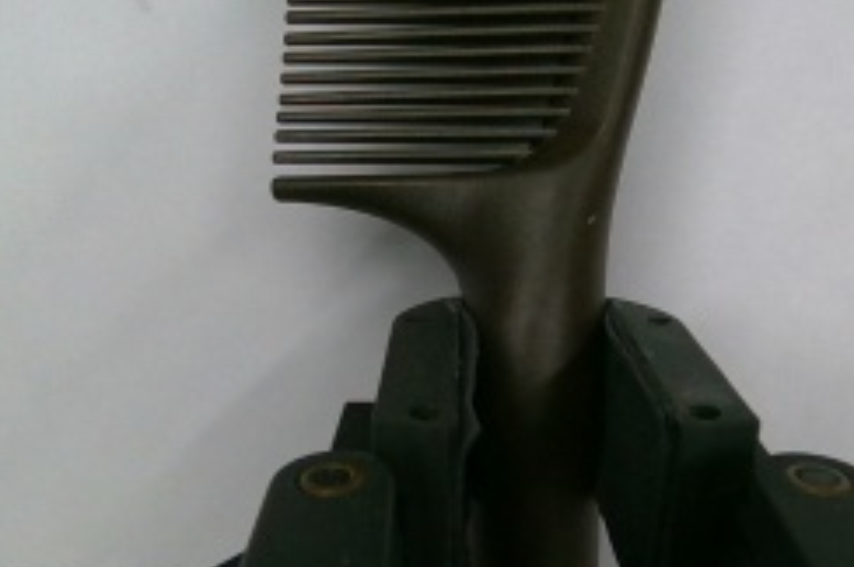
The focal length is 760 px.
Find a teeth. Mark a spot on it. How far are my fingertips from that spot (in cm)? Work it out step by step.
Where the fingertips would meet: at (547, 378), depth ≈ 11.2 cm
Teeth: at (439, 29), depth ≈ 9.2 cm
Forward = object depth − fingertip depth = 9.2 − 11.2 = -2.0 cm
Right of the fingertips ≈ -1.5 cm
Down from the fingertips ≈ -4.2 cm
Total distance = √(forward² + right² + down²) = √((-2.0)² + (-1.5)² + (-4.2)²) = 4.9 cm
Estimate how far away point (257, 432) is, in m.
0.124
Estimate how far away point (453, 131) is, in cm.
9.1
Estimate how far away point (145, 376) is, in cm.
12.4
